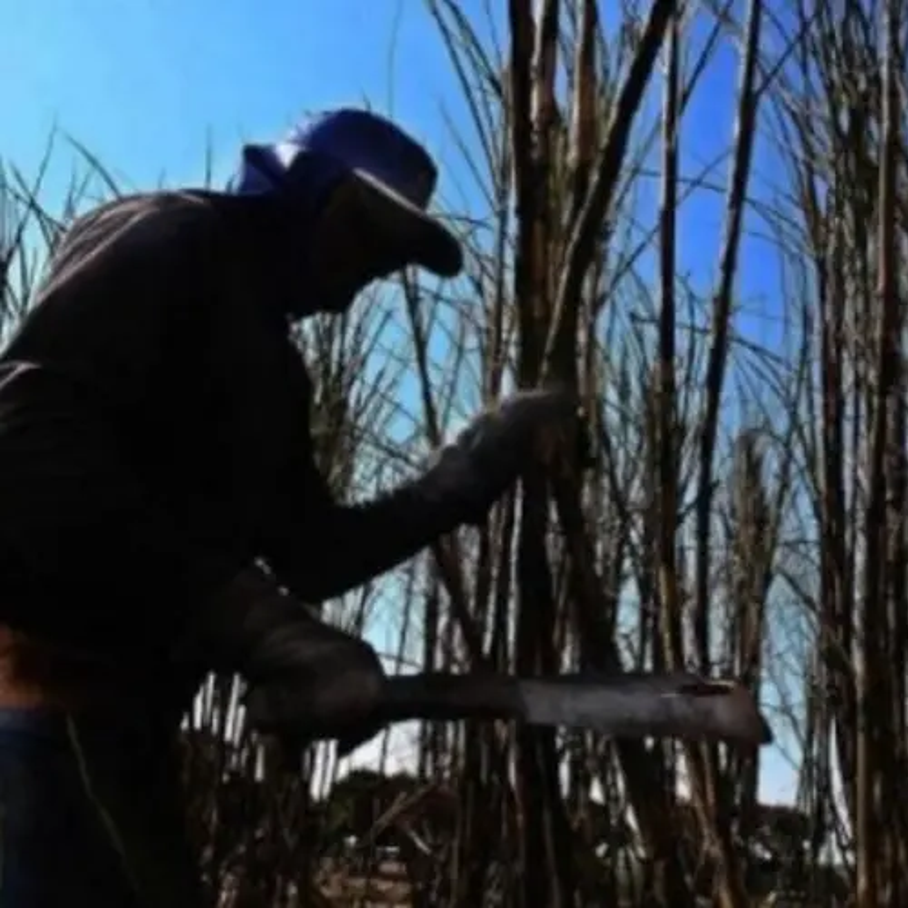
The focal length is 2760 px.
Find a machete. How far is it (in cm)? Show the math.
Pixel: (585, 705)
Edges: (385, 694), (759, 712)
Size in pixels = sqrt((759 - 385)^2 + (712 - 694)^2) = 374 px
Physical size ≈ 46.0 cm
Depth = focal length * physical size / size in pixels = 2760 * 46.0 / 374 = 339.5 cm
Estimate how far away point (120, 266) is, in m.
3.517
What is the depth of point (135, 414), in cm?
351.9
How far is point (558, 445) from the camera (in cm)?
398.7
